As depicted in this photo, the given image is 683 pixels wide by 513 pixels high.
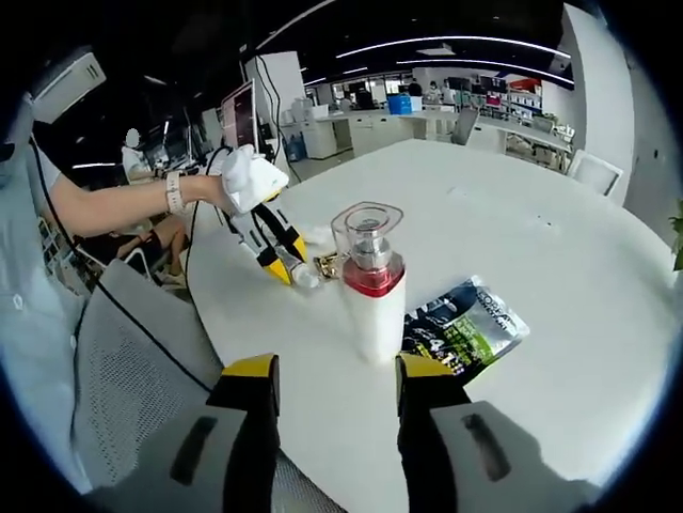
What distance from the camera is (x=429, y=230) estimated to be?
15.16 inches

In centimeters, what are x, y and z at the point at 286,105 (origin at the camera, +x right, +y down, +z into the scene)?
(-100.9, -288.6, 351.6)

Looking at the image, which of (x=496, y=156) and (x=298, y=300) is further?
(x=496, y=156)

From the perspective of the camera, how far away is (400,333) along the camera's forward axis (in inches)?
7.81

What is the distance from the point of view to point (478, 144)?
1668 mm

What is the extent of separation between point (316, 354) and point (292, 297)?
4.01 inches

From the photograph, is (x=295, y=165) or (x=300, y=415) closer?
(x=300, y=415)

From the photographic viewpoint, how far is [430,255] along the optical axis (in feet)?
1.094

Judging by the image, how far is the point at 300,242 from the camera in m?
0.356

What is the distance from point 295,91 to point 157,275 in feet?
13.326

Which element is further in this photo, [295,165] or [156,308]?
[295,165]

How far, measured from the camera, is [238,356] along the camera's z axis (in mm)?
249

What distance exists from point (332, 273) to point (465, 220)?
0.923 feet

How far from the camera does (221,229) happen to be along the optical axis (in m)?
0.554

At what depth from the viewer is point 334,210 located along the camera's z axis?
0.507 metres

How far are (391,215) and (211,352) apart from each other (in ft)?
0.980

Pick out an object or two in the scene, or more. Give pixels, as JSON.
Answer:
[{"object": "mesh chair", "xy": [117, 374]}]

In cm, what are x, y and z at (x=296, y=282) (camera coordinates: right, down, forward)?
(-6.6, 4.0, 33.7)
